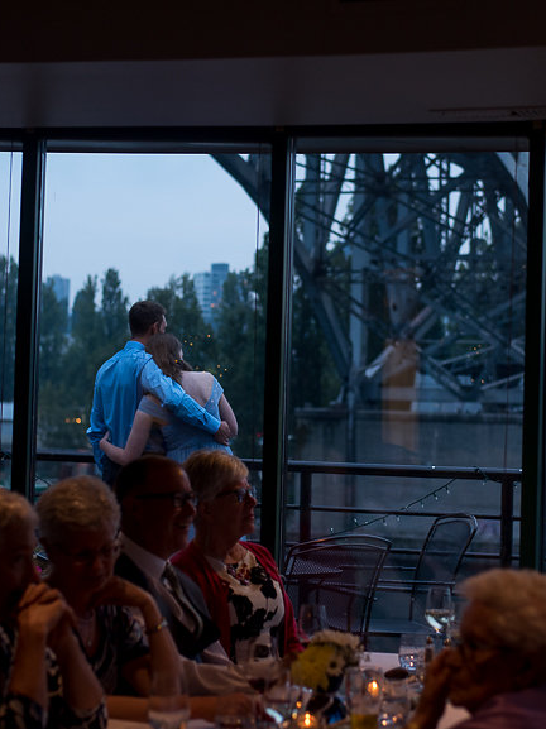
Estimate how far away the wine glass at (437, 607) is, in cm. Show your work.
Endpoints: (439, 586), (439, 634)
Real span: about 14.3 cm
Span in pixels = 634 - 586 = 48 px
Focal length: about 1180 px
Distance = focal length * real span / span in pixels = 1180 * 14.3 / 48 = 351.5 cm
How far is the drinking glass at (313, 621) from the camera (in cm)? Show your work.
Endpoints: (308, 603), (308, 639)
Real span: about 9.9 cm
Span in pixels = 639 - 603 = 36 px
Distance = focal length * real span / span in pixels = 1180 * 9.9 / 36 = 324.5 cm
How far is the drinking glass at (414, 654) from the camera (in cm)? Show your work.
Endpoints: (414, 633), (411, 674)
Real span: about 12.1 cm
Span in pixels = sqrt((414 - 411)^2 + (674 - 633)^2) = 41 px
Distance = focal length * real span / span in pixels = 1180 * 12.1 / 41 = 348.2 cm
